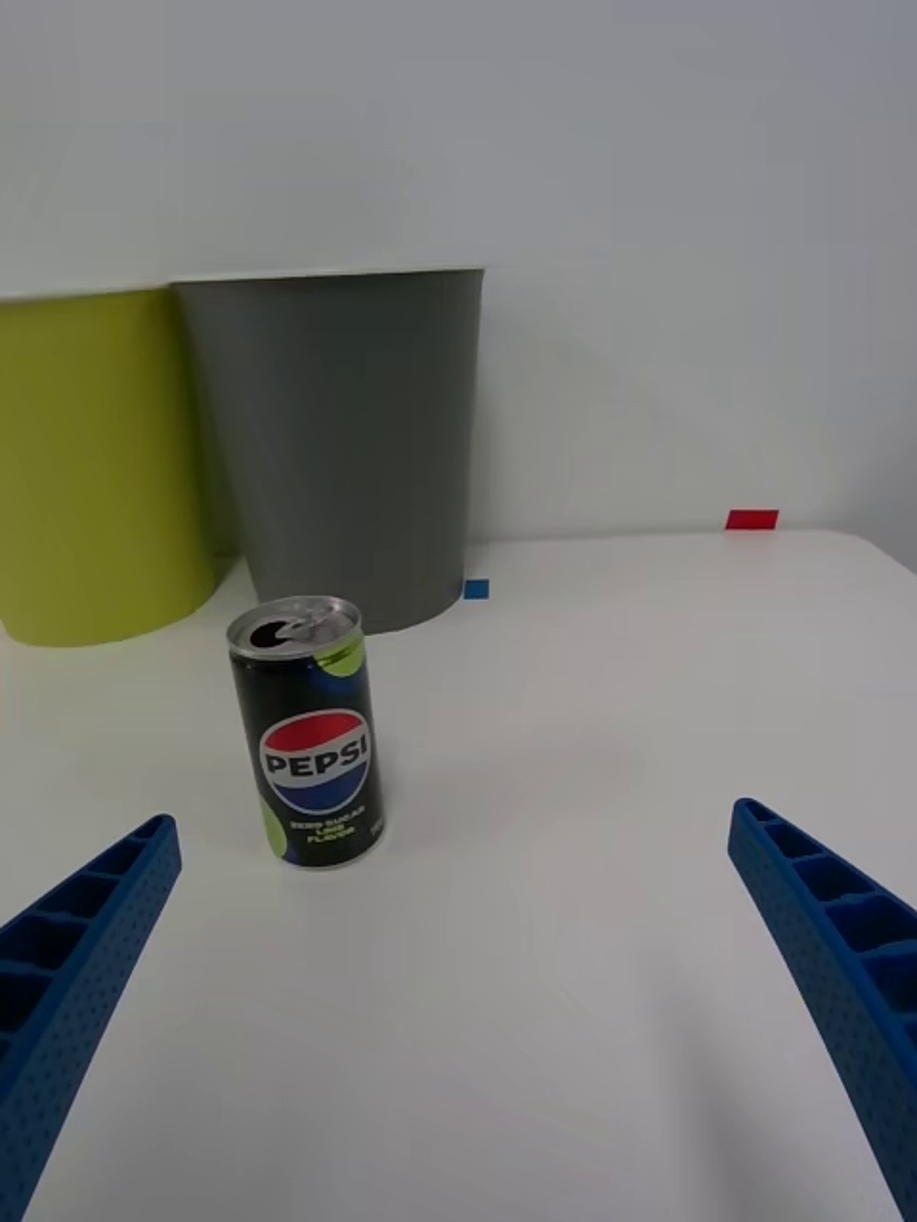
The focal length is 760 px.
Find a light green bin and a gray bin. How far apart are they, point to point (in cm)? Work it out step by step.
Light green bin: at (94, 470), depth ≈ 47.7 cm
Gray bin: at (344, 440), depth ≈ 44.9 cm
Offset in the image plane ≈ 16.5 cm
Depth offset = 47.7 - 44.9 = 2.8 cm
Total distance = √(offset in the image plane² + depth offset²) = √(16.5² + 2.8²) = 16.7 cm
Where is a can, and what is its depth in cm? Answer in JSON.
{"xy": [308, 730], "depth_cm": 28.3}
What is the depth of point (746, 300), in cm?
58.5
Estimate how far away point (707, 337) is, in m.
0.598
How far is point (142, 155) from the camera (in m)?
0.545
